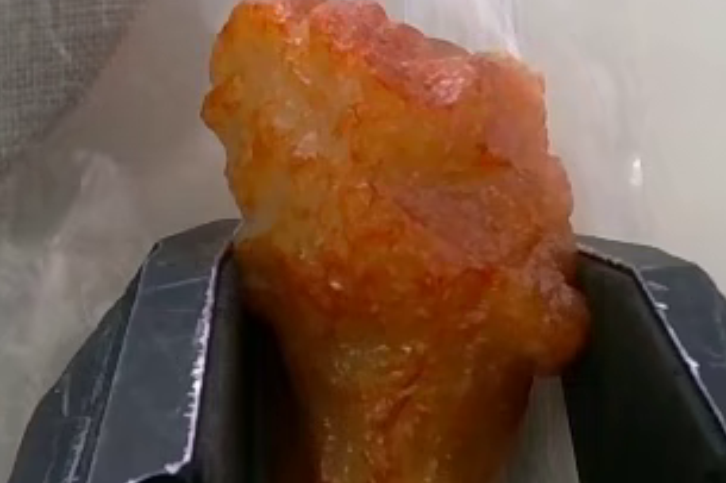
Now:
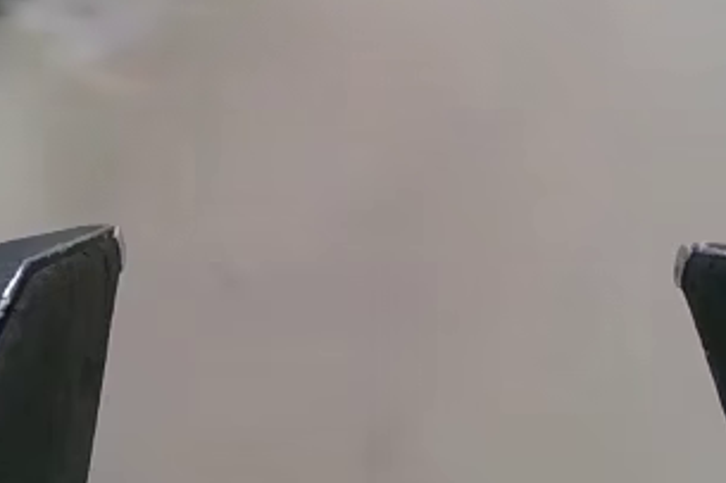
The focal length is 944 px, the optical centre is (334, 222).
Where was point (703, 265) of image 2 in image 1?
on the gripper
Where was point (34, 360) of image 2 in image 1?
on the gripper
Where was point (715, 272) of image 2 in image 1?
on the gripper
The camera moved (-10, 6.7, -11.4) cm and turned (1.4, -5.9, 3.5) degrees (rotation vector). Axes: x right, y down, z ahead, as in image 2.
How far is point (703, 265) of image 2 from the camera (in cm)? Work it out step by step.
In image 1: it moves with the camera, so can't triangulate
Depth ≈ 9.9 cm
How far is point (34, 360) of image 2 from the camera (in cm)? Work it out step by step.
In image 1: it moves with the camera, so can't triangulate
Depth ≈ 7.5 cm
